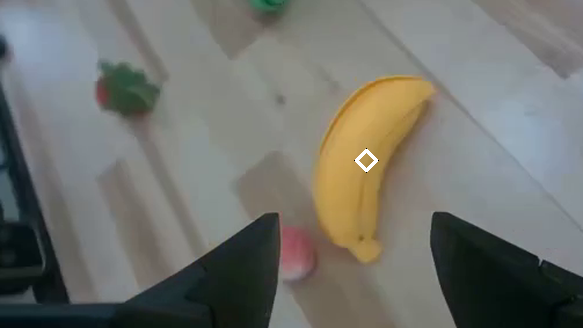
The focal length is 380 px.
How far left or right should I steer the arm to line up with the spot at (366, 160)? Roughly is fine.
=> About 11 mm right.
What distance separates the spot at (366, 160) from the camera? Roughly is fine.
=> Close to 179 mm.
